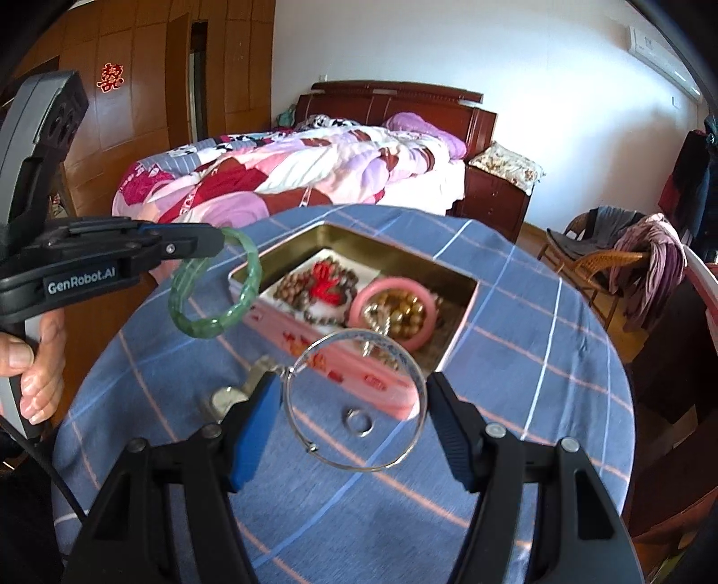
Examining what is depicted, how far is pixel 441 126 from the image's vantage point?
1.727m

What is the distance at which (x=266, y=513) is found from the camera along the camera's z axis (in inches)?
4.96

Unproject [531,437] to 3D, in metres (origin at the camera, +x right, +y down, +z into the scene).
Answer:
(0.144, 0.104, 0.166)

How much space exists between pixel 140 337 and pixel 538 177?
2.263 metres

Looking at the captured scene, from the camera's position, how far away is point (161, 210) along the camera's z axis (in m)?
0.739

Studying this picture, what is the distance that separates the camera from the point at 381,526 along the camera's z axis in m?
0.126

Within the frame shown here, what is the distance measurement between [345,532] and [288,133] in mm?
2321

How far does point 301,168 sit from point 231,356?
30.43 inches

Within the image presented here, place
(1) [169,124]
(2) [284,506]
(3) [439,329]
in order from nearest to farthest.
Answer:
(2) [284,506]
(3) [439,329]
(1) [169,124]

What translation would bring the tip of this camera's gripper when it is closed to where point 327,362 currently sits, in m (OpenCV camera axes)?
(-0.018, 0.005, 0.070)

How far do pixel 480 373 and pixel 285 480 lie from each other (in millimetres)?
179

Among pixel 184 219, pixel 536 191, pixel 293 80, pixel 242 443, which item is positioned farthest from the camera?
pixel 293 80

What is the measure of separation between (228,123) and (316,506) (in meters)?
3.518

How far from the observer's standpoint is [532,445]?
2.48 inches

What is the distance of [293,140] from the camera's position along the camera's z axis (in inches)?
41.71

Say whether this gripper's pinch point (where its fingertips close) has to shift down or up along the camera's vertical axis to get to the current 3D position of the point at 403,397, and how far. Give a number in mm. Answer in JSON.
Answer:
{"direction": "down", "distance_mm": 22}

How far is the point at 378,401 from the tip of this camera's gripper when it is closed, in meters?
0.067

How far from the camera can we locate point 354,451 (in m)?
0.167

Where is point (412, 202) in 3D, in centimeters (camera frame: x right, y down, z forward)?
(28.3, -47.6, 117.9)

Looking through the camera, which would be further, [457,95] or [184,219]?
[457,95]

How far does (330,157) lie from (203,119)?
2618 mm

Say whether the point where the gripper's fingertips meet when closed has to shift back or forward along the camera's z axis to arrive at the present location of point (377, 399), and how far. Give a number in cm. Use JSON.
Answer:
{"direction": "forward", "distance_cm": 5.6}

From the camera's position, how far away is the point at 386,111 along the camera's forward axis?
6.335 feet

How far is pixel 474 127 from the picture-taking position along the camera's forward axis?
1.591 m

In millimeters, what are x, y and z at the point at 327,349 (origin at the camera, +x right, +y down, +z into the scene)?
(-16, 29, 188)

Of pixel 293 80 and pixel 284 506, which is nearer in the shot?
pixel 284 506

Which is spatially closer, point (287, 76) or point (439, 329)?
point (439, 329)
